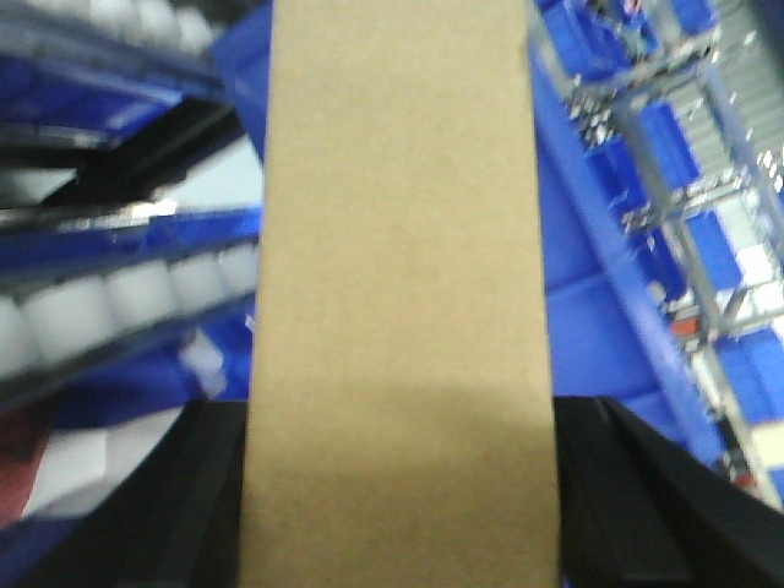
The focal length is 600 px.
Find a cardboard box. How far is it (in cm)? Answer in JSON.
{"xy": [398, 306], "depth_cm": 9.6}
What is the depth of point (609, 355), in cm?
29.5
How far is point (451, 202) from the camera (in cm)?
9.9
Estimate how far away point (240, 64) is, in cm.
39.4
